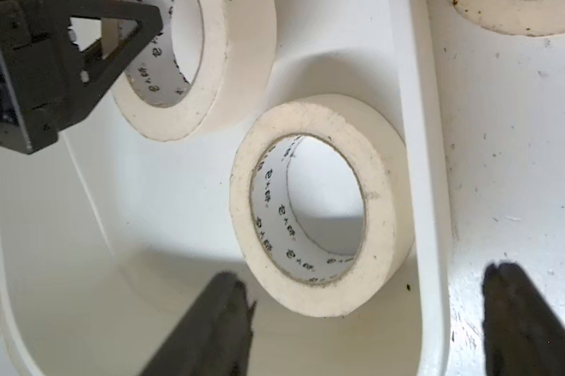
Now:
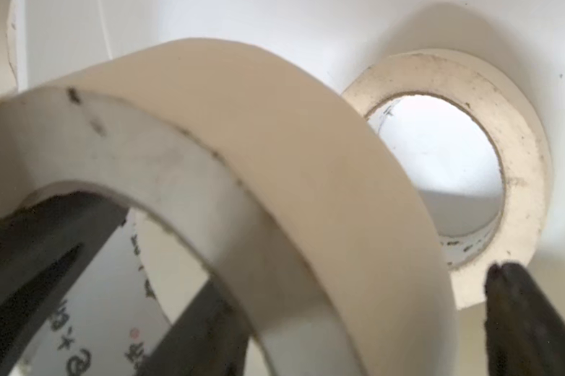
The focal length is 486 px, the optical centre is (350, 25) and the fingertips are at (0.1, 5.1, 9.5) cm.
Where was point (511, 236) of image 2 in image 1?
[374, 243]
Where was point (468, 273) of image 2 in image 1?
[345, 284]
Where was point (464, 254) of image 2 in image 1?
[342, 267]
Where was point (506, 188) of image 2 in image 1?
[365, 203]
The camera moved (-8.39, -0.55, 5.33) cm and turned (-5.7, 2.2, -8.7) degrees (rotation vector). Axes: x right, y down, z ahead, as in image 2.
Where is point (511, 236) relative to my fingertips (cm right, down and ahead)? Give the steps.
Same point in image 1: (374, 243)
Lens distortion: small
With the camera's turn undone = (374, 243) rotated by (5.7, -2.2, 8.7) degrees = (326, 187)
Disparity in x = 326 - 511 = -185 px
Pixels from centre = 326 - 350 = -24 px
Depth = (focal length × move right - pixels from centre × move ahead) / disparity = (486 × (-8.39) - (-24) × 5.33) / (-185) = (-4077.54 - (-127.92)) / (-185) = -3949.62 / (-185) = 21.3 cm
Right of the camera ≈ 7.1 cm
Down from the camera ≈ 8.7 cm
Offset = (right, down, depth) - fingertips = (7.1, 8.7, 21.3) - (0.1, 5.1, 9.5) = (7.0, 3.6, 11.8) cm
Would the fingertips close on that exact spot? no
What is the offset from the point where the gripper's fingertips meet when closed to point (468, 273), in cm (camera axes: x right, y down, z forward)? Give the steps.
Same point in image 1: (345, 284)
Lens distortion: small
With the camera's turn undone = (345, 284) rotated by (5.7, -2.2, 8.7) degrees = (293, 221)
Disparity in x = 293 - 468 = -175 px
Pixels from centre = 293 - 350 = -57 px
Depth = (focal length × move right - pixels from centre × move ahead) / disparity = (486 × (-8.39) - (-57) × 5.33) / (-175) = (-4077.54 - (-303.81)) / (-175) = -3773.73 / (-175) = 21.6 cm
Right of the camera ≈ 5.2 cm
Down from the camera ≈ 10.3 cm
Offset = (right, down, depth) - fingertips = (5.2, 10.3, 21.6) - (0.1, 5.1, 9.5) = (5.1, 5.2, 12.1) cm
Would the fingertips close on that exact spot? no
